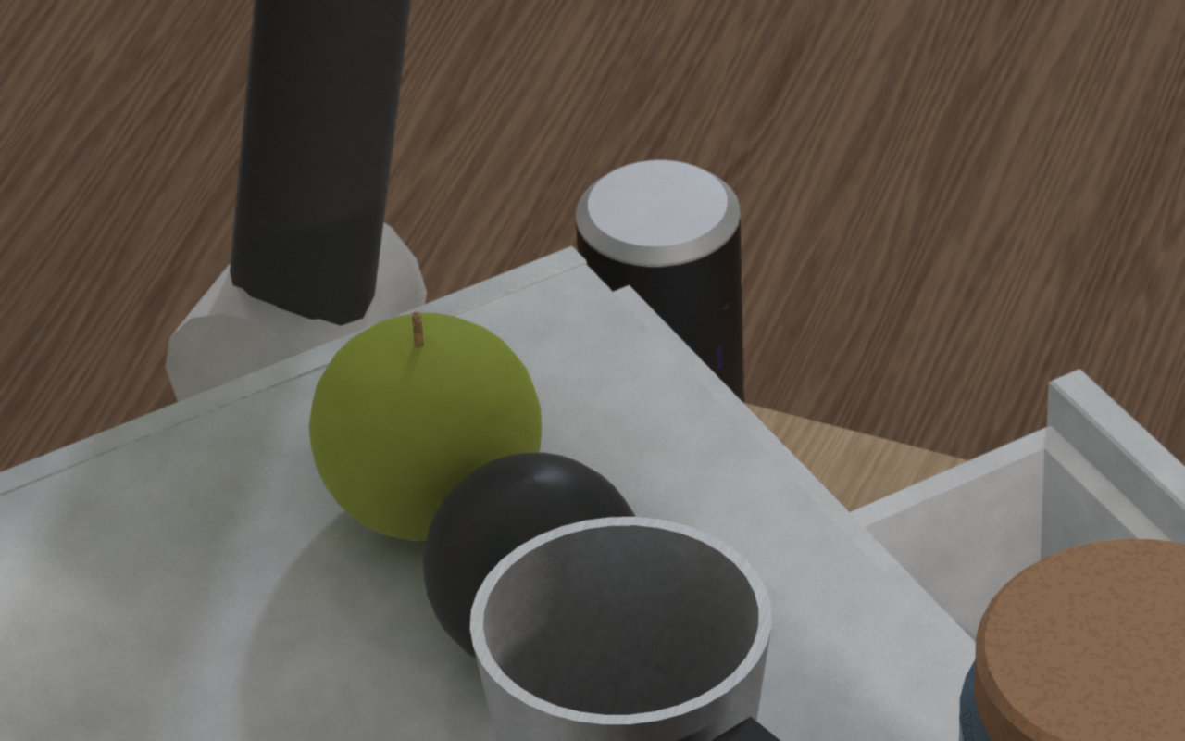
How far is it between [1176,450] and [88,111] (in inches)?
28.73

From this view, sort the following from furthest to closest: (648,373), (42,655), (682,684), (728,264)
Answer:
(728,264)
(648,373)
(42,655)
(682,684)

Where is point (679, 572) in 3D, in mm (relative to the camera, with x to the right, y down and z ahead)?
(21, 48, 1064)

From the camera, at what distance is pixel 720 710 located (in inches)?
40.12

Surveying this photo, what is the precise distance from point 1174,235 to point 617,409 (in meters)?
1.461

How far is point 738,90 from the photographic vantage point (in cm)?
276.8

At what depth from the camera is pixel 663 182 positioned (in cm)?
144.0

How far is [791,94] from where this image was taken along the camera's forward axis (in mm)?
2762

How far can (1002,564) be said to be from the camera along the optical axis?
142.8 centimetres

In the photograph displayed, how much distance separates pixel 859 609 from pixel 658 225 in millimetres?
290

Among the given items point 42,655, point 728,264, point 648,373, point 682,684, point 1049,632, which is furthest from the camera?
point 728,264

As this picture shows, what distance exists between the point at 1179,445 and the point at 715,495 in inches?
52.61

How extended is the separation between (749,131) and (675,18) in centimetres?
12.8

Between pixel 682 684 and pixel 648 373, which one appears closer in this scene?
pixel 682 684

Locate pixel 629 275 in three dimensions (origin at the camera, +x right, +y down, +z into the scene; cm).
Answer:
(1.2, -3.0, 142.0)

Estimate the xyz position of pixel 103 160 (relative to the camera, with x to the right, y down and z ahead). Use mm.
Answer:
(-301, -129, 2737)

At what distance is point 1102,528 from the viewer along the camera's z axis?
54.77 inches

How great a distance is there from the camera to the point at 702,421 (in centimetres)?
121.8

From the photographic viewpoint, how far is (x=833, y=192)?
2686mm

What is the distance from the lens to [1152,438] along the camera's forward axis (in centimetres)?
138.1

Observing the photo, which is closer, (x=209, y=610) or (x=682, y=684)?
(x=682, y=684)

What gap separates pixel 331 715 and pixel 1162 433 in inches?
56.10

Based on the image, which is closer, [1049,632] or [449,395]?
[1049,632]
